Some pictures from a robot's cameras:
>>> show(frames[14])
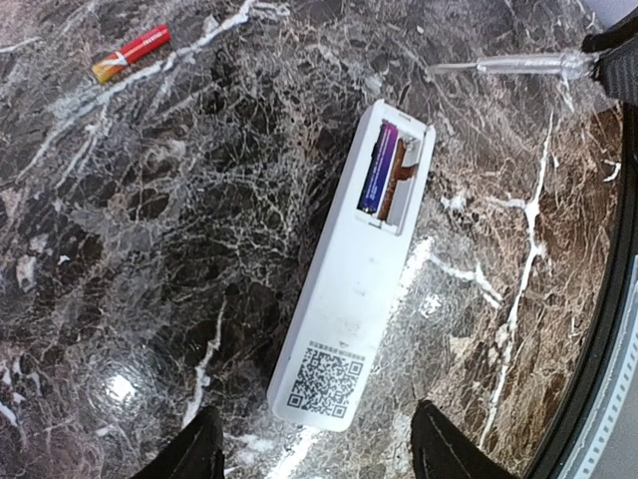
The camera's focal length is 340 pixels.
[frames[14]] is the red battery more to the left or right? left
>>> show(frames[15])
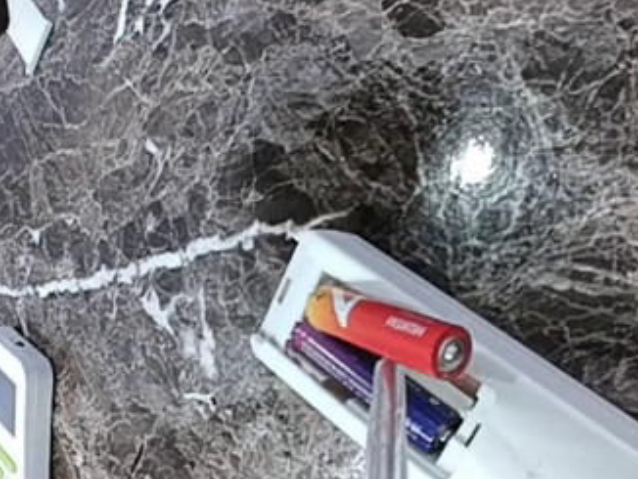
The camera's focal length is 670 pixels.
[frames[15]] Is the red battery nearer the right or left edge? right
